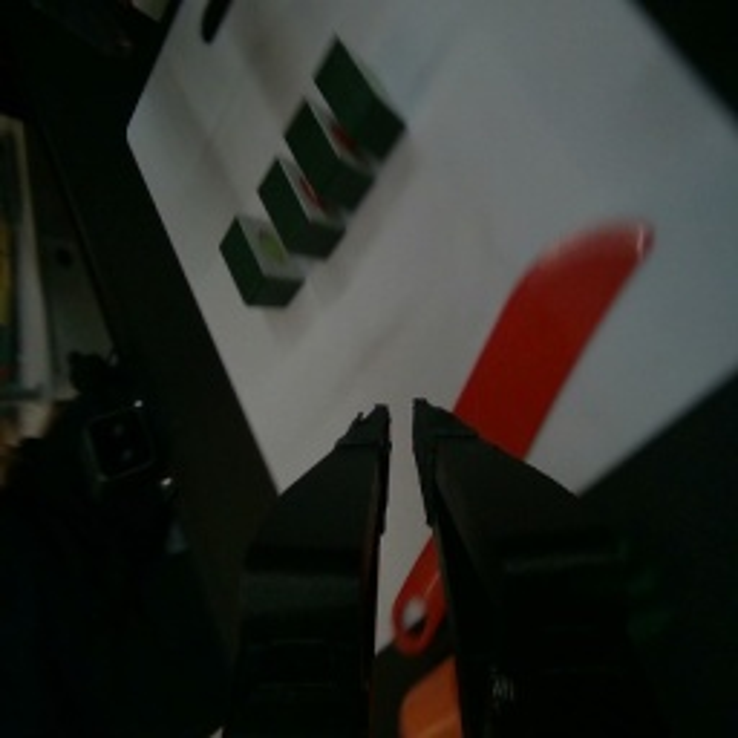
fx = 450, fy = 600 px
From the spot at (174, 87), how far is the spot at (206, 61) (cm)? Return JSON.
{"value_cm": 3.2}

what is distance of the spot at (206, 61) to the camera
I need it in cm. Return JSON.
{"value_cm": 34.0}

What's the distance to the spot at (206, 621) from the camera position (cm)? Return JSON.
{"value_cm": 29.8}

